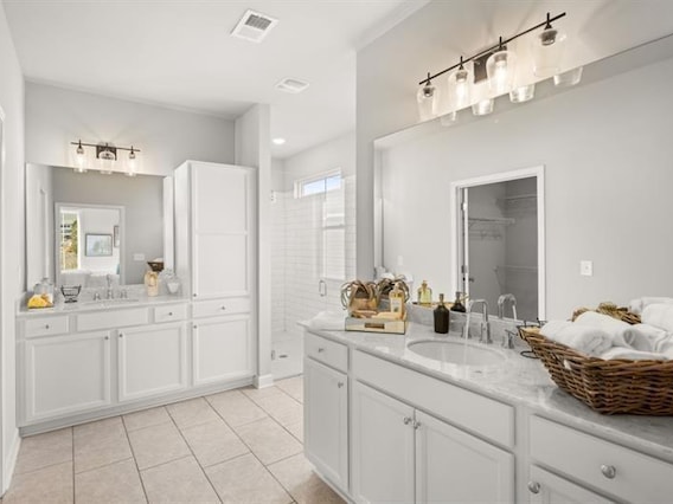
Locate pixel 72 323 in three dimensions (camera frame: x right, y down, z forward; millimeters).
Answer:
(-2042, 554, 3033)

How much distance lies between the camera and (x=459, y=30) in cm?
214

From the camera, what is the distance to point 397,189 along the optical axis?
2.50 metres

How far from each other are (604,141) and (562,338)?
858 millimetres

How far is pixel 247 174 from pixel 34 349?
2221 mm

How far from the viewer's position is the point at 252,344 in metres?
3.90

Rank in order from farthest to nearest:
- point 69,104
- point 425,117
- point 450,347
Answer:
point 69,104, point 425,117, point 450,347

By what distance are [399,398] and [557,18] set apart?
172cm

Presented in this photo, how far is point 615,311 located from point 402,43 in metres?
1.92

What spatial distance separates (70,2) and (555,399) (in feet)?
10.0

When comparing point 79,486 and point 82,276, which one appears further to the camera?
point 82,276

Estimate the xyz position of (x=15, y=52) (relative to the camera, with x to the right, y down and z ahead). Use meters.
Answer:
(-2.27, -1.41, 2.76)

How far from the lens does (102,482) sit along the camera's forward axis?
2315mm

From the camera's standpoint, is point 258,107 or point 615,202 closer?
point 615,202

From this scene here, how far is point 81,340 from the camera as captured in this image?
306 centimetres

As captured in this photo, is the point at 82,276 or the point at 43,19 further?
the point at 82,276

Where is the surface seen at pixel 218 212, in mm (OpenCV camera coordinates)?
(-1102, -371, 3682)

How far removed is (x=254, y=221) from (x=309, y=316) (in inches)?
83.3

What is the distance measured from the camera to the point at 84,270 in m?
3.48

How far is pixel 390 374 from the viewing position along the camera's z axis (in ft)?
5.64

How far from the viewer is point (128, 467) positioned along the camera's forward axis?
2.46 meters

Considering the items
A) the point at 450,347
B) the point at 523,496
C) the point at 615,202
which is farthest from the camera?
the point at 450,347

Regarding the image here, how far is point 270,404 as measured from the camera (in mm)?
3459
